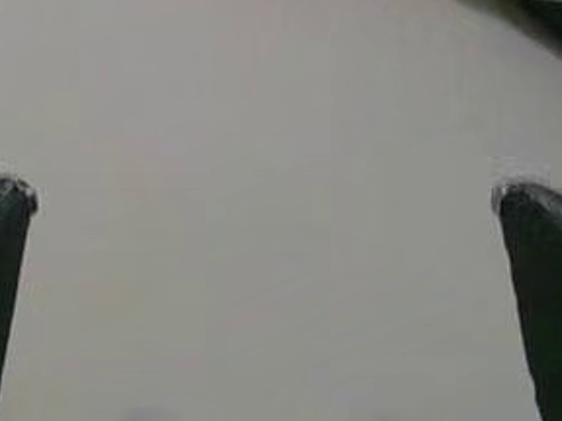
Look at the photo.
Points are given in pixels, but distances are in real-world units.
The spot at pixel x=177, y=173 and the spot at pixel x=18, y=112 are 56mm apart.
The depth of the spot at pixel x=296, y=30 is 303mm.
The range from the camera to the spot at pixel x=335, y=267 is 271mm.
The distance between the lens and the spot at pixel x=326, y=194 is 280mm.
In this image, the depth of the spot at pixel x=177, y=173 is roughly 266mm.
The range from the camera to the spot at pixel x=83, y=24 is 277mm.
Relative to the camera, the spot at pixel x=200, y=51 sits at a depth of 287mm.
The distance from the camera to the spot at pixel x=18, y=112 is 257mm.
